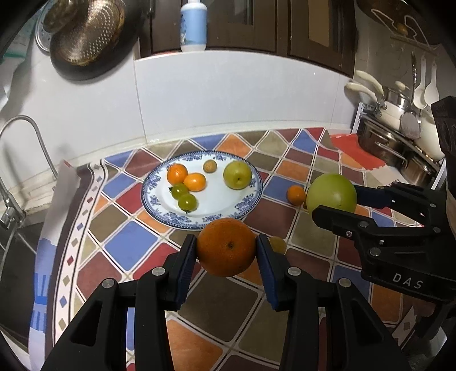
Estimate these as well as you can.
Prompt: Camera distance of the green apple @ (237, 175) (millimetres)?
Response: ~284 mm

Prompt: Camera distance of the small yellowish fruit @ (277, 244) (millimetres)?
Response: ~200 mm

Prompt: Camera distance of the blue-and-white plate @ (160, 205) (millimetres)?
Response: ~269 mm

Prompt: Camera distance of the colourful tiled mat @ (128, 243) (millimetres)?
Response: ~222 mm

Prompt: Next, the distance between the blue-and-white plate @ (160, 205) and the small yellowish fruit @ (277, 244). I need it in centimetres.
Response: ~18.7 cm

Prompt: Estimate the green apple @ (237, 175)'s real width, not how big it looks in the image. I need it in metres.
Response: ~0.049 m

